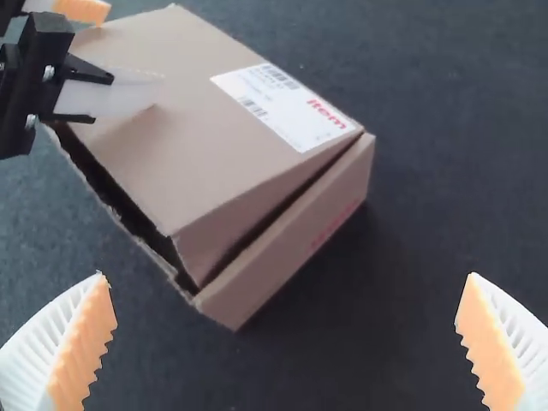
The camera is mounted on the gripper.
- How far from the camera would you say the white label near column 278, row 95 is? No need to be exact. Use a full sentence.
- Measured from the camera, the white label near column 278, row 95 is 248 mm away.
- Give me the range from the camera to pixel column 251, row 47. No need to be exact. Use a full sentence.
- The depth of pixel column 251, row 47 is 389 mm.
- Give me the range from the camera to pixel column 32, row 224. No need to be exact. Use a full sentence.
- The distance between the lens and pixel column 32, row 224 is 341 mm.
- Give the depth of pixel column 507, row 229 relative to the camera. No need to be exact. Use a full sentence.
- The camera's distance to pixel column 507, row 229 comes out to 304 mm.
- whats closer to the camera pixel column 344, row 335 or pixel column 31, row 200
Use a full sentence.
- Of pixel column 31, row 200 and pixel column 344, row 335, the one nearer the lens is pixel column 344, row 335.
- Estimate how far from the lens pixel column 113, row 262 is. No need to be exact. Use a full sentence.
- Judging by eye, pixel column 113, row 262 is 322 mm from the camera.
- What is the distance between the camera and pixel column 86, row 264? No need to be exact. Use a full sentence.
- The z-distance from the camera to pixel column 86, row 264 is 324 mm.
